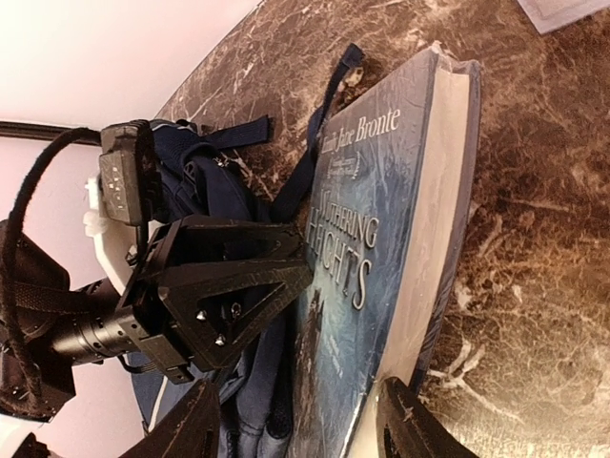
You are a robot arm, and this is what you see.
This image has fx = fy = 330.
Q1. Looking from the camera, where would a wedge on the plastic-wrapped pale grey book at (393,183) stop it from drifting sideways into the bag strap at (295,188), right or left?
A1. Left.

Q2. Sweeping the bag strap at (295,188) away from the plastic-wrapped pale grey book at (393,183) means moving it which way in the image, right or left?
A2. Left.

